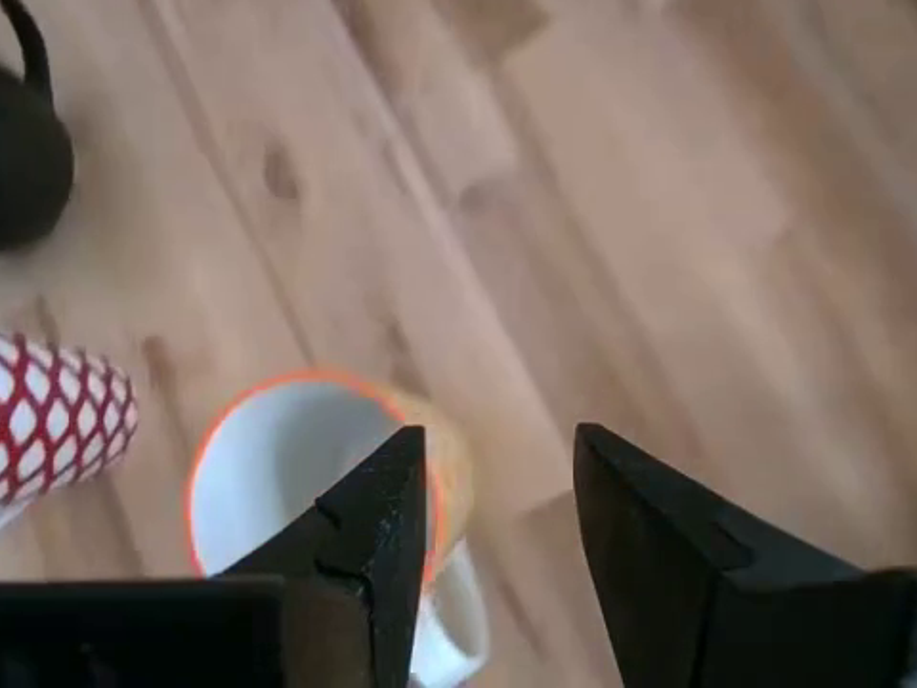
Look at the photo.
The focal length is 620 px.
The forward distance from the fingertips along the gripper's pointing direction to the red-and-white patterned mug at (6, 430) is 4.7 inches.
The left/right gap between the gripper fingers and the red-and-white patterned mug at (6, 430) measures 7.3 inches left.
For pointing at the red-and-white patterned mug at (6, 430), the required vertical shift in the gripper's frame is down.
